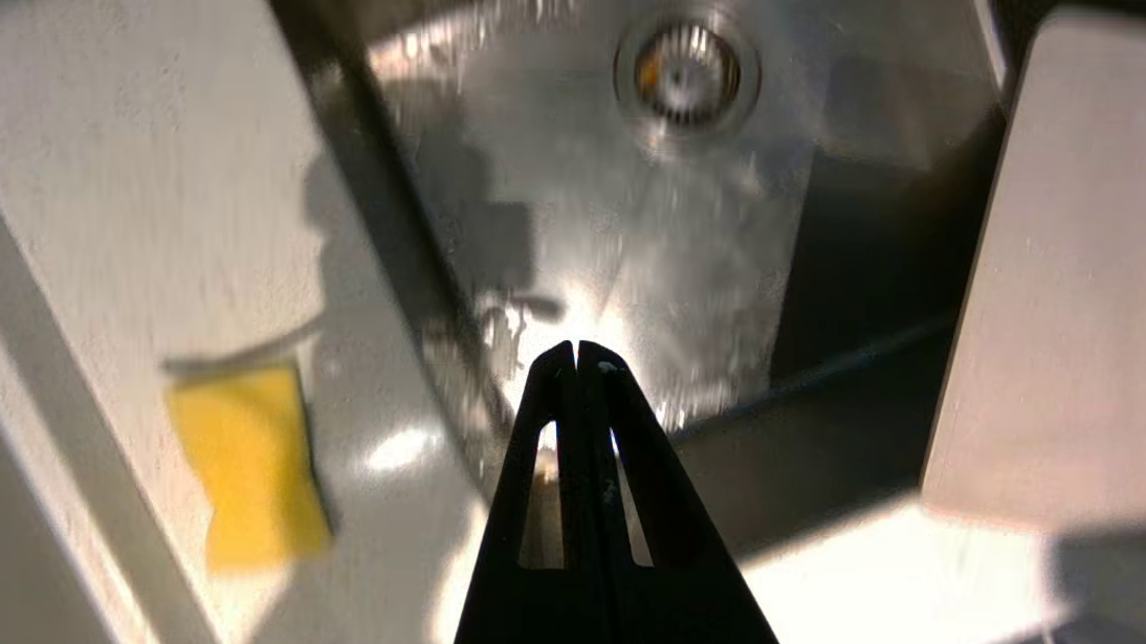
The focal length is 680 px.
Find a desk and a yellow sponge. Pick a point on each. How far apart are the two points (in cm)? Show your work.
Desk: pixel (114, 189), depth ≈ 31.9 cm
Yellow sponge: pixel (255, 462), depth ≈ 33.2 cm
Gap in the image plane ≈ 14.5 cm
Depth gap = 33.2 − 31.9 = 1.3 cm
Straight-line distance = √(gap in the image plane² + depth gap²) = √(14.5² + 1.3²) = 14.6 cm
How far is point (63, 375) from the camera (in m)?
0.324
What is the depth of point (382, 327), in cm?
33.5
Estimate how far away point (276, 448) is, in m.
0.333
